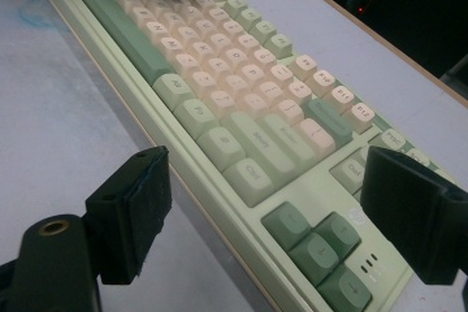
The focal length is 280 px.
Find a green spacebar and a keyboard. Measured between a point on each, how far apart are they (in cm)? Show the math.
Green spacebar: at (143, 55), depth ≈ 17.2 cm
Keyboard: at (268, 130), depth ≈ 16.5 cm
Offset in the image plane ≈ 8.9 cm
Depth offset = 17.2 - 16.5 = 0.7 cm
Total distance = sqrt(offset in the image plane^2 + depth offset^2) = sqrt(8.9^2 + 0.7^2) = 8.9 cm
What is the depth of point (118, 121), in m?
0.170
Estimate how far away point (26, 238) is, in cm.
6.0
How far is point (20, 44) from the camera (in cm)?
18.2
